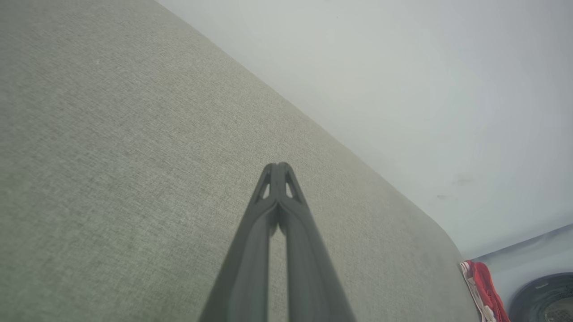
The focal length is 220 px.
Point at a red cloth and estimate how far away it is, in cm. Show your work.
Position in the image: (474, 269)
Opposite edges: (472, 297), (494, 288)
Size in the image = √((494 − 472)² + (297 − 288)²) = 24 px
True size ≈ 5.0 cm
Distance from the camera = focal length × true size / size in the image = 220 × 5.0 / 24 = 45.8 cm
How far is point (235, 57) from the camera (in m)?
0.622
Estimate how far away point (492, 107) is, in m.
0.606
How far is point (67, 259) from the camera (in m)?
0.120
